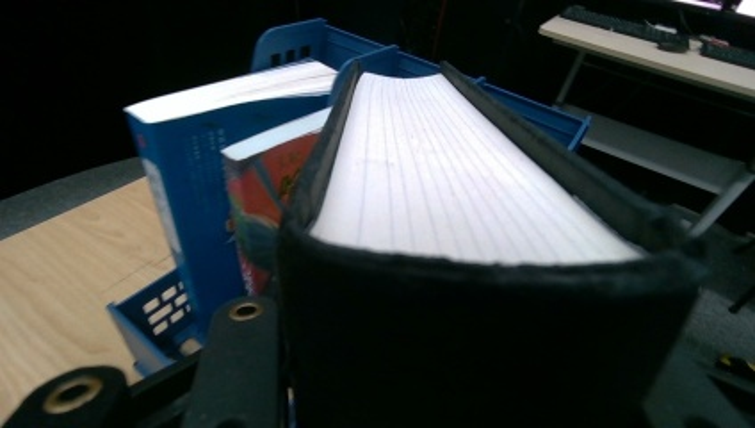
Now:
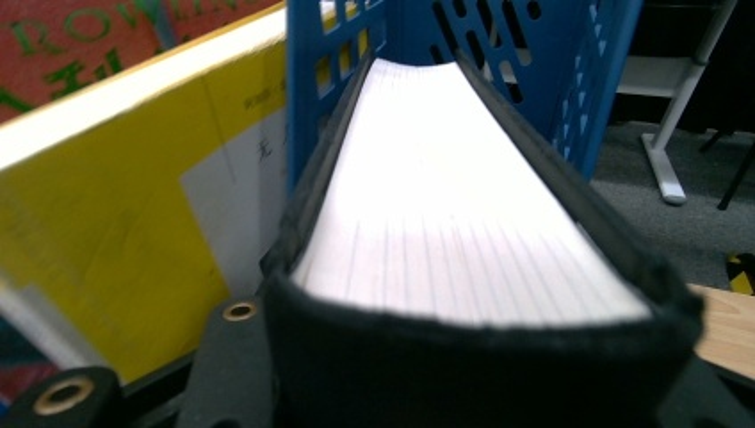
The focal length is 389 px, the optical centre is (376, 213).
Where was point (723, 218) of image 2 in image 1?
[730, 320]
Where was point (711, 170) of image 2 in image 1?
[736, 273]
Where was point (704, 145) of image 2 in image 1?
[739, 247]
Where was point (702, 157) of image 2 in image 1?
[732, 259]
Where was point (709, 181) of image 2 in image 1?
[731, 282]
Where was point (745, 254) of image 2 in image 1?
[737, 358]
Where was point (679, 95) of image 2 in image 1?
[725, 194]
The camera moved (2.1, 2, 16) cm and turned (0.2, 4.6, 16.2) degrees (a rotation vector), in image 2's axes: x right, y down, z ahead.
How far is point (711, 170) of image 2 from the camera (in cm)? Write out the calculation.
Same point in image 1: (736, 273)
Lens distortion: small
Corrected for the turn = (736, 273) rotated by (-0.2, -4.6, -16.2) degrees = (685, 179)
Shift in x = 685 - 711 = -26 px
Pixels from centre = 685 - 376 = 309 px
Depth = (focal length × move right - pixels from centre × move ahead) / shift = (389 × 2.1 - 309 × 16) / (-26) = (816.9 - 4944) / (-26) = -4127.1 / (-26) = 158.7 cm
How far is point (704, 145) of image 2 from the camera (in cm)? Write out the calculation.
Same point in image 1: (739, 247)
Lens distortion: small
Corrected for the turn = (739, 247) rotated by (-0.2, -4.6, -16.2) degrees = (680, 154)
Shift in x = 680 - 704 = -24 px
Pixels from centre = 680 - 376 = 304 px
Depth = (focal length × move right - pixels from centre × move ahead) / shift = (389 × 2.1 - 304 × 16) / (-24) = (816.9 - 4864) / (-24) = -4047.1 / (-24) = 168.6 cm
